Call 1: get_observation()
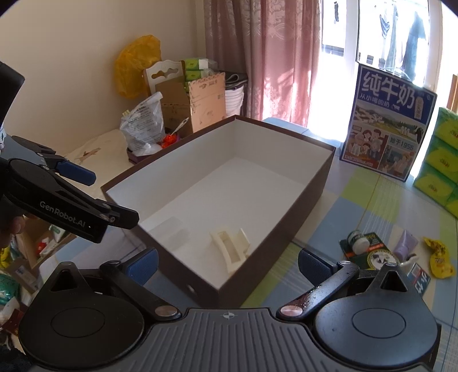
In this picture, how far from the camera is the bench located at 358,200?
Estimated at 41.9 centimetres.
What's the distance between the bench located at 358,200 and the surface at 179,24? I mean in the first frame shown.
198.9 centimetres
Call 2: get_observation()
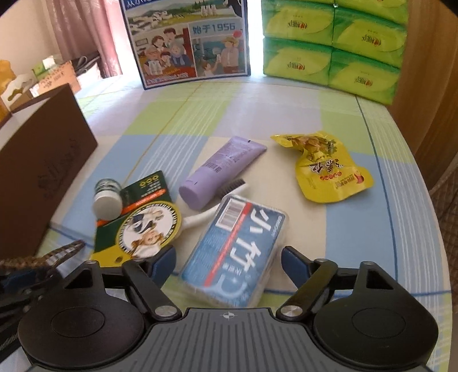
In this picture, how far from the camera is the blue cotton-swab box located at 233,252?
The depth is 14.3 centimetres.
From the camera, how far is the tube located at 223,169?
20.1 centimetres.
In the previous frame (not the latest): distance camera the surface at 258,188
45.2 centimetres, roughly.
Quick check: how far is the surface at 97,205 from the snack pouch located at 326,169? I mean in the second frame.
Close to 23.1 centimetres.
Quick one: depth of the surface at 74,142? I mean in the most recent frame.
I'd estimate 23.7 centimetres.
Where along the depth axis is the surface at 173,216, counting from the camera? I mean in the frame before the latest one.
About 40.0 centimetres from the camera.
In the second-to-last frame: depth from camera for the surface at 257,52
129.8 centimetres or so.
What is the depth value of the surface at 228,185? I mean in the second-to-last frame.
Around 46.2 centimetres.
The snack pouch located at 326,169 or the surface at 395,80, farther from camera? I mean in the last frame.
The surface at 395,80 is further.
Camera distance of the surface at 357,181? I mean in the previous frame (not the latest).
Maybe 47.0 centimetres.
